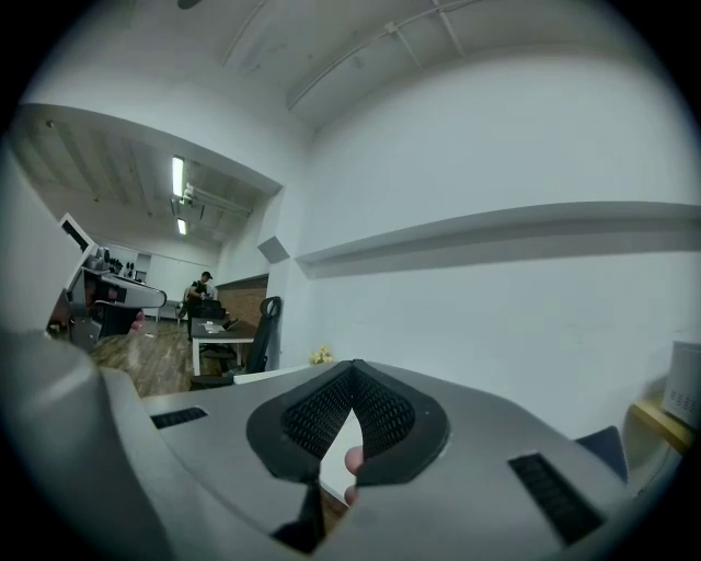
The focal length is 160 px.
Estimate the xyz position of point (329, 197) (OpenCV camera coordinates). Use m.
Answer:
(-0.165, -0.587, 1.104)

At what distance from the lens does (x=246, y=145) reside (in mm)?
1024

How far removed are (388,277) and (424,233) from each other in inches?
11.62

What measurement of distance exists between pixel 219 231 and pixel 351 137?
514.1 centimetres

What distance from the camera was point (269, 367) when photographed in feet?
3.872

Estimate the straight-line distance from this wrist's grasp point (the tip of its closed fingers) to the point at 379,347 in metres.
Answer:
0.808

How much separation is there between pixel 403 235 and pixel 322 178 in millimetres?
918

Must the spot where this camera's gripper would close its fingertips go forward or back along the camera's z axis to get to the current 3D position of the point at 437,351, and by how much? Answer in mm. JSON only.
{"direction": "forward", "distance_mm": 546}

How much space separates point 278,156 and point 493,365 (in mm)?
2087

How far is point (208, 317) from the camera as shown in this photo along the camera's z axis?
209.9cm

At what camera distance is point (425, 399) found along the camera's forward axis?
0.061m

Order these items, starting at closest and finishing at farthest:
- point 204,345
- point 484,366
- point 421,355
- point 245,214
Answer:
point 484,366 → point 421,355 → point 204,345 → point 245,214

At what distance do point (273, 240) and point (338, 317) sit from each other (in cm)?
78.3

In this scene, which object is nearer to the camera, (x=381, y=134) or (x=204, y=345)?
(x=381, y=134)

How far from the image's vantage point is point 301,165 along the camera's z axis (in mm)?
1445

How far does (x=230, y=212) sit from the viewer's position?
114.44 inches

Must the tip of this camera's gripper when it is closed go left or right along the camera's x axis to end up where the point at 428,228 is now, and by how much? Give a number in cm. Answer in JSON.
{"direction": "right", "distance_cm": 33.9}

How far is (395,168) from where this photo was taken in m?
0.770

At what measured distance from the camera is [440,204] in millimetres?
594

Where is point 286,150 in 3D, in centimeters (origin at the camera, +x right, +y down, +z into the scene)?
(-64.2, -126.4, 131.2)

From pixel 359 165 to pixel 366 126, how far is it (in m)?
0.452

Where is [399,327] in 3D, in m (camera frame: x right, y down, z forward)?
(0.234, 0.234, 0.791)

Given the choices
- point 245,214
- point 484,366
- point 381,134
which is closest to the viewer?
point 484,366

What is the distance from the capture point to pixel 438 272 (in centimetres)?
71.4

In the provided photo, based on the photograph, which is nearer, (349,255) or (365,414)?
(365,414)

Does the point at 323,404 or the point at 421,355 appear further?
the point at 421,355

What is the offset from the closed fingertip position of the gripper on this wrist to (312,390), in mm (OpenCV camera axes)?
(-12, 1, -35)
